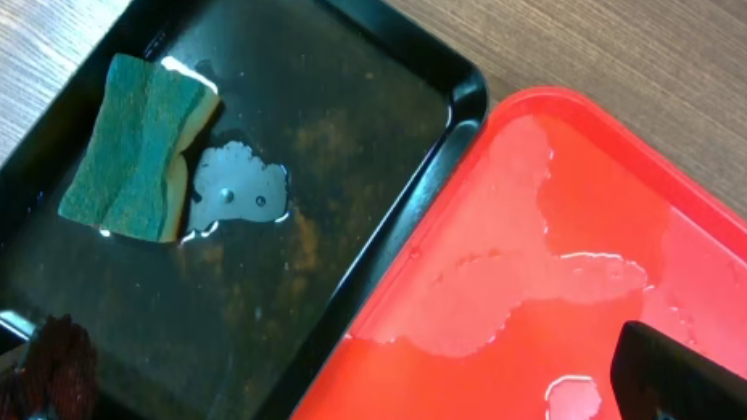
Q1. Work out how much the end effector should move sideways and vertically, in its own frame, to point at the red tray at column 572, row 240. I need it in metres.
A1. It's 0.137 metres right and 0.113 metres down in the gripper's frame.

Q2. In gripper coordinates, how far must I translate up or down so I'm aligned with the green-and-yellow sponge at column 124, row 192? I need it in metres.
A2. Move the gripper 0.059 metres down.

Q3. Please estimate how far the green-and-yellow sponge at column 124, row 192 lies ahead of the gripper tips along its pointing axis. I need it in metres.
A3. I'd say 0.167 metres.

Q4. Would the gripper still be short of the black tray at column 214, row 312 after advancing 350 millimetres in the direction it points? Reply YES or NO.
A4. NO

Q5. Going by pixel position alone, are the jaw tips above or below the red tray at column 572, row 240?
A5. In the image, the jaw tips are below the red tray at column 572, row 240.

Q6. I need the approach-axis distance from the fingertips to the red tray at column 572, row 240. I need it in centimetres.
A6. 20.3 centimetres forward.

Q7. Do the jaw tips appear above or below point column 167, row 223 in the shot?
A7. In the shot, the jaw tips are below point column 167, row 223.

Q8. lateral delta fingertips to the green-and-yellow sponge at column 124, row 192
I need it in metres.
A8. 0.119 metres left, roughly.

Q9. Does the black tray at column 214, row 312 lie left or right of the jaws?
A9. Should be left.

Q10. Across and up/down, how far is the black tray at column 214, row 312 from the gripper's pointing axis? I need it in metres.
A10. Go 0.078 metres left and 0.133 metres down.

